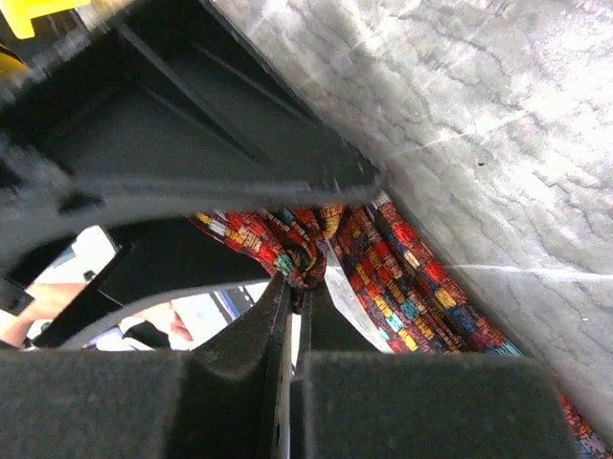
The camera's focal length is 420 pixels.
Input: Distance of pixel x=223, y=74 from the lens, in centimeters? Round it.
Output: 12 centimeters.
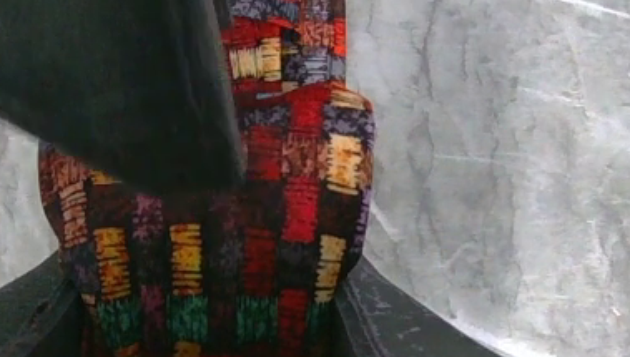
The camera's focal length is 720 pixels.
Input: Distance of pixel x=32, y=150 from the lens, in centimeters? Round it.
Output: 16 centimeters.
